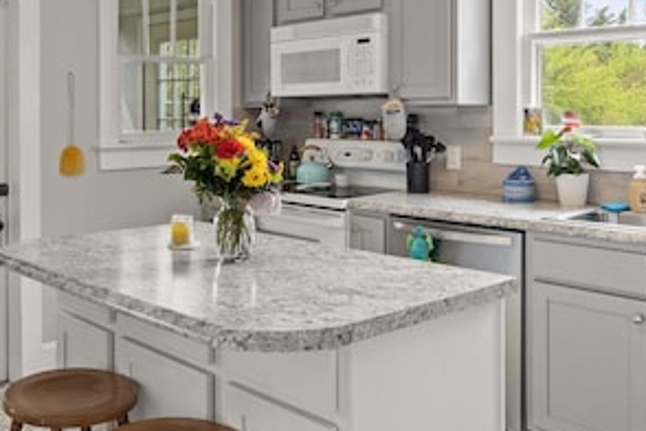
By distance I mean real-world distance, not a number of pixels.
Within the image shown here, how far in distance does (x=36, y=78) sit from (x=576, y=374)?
2.67m

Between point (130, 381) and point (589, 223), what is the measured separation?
192 cm

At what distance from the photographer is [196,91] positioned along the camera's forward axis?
465 centimetres

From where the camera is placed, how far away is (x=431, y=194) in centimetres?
427

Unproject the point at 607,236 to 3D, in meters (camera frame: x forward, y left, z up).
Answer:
(3.14, -1.01, -0.06)

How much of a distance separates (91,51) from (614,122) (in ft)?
8.29

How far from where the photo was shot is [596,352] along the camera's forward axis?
3.25 metres

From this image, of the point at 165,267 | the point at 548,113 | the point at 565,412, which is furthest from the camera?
the point at 548,113

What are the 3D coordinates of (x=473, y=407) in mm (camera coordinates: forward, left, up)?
(2116, -353, -461)

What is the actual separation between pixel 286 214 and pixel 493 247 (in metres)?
1.17

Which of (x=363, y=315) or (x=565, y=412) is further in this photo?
(x=565, y=412)

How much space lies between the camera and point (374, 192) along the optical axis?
448cm

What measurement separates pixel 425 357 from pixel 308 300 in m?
0.31

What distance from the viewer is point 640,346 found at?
10.3 feet

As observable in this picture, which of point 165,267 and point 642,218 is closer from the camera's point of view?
point 165,267

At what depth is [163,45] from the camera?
4417mm

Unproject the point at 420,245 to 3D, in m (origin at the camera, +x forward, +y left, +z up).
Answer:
(3.60, -0.40, -0.12)

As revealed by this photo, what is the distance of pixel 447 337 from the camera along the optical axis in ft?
6.61

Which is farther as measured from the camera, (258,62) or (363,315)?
(258,62)

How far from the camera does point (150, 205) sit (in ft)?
14.3

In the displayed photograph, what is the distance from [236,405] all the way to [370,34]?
8.41 ft

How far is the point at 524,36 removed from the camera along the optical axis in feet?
13.2

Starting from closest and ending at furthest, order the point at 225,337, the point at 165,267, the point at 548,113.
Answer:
the point at 225,337 → the point at 165,267 → the point at 548,113
